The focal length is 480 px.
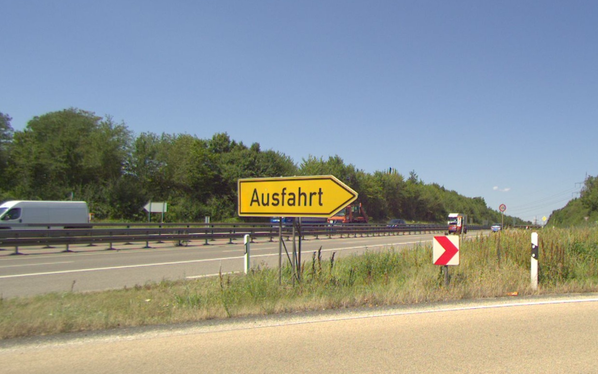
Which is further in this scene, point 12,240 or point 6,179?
point 6,179

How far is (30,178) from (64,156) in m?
4.76

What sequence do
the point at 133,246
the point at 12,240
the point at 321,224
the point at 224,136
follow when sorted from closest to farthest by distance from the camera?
1. the point at 12,240
2. the point at 133,246
3. the point at 321,224
4. the point at 224,136

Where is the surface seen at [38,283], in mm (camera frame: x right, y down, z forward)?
(-5056, 1859, 10101)

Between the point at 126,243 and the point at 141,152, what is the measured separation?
4475 centimetres

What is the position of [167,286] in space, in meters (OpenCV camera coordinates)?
(-2.62, 1.95, 10.00)

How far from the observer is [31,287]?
955 cm

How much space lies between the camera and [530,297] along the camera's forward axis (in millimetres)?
6898

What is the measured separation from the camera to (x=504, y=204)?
124ft

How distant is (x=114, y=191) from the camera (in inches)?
2619

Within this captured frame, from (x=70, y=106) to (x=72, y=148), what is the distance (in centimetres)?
1555

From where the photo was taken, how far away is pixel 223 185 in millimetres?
75315

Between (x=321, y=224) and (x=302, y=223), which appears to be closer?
(x=302, y=223)

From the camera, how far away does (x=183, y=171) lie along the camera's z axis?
6916 cm

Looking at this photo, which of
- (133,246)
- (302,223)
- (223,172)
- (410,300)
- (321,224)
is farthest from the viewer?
(223,172)

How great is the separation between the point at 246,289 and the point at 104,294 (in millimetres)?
2480

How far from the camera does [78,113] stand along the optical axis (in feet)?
244

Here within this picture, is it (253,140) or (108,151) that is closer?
(108,151)

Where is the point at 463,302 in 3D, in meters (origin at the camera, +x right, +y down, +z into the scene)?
(2.40, 1.62, 6.61)

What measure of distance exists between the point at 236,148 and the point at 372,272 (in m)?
65.8

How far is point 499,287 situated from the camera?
24.7ft

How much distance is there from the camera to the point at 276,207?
9.64 metres

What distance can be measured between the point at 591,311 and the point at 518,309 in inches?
41.2
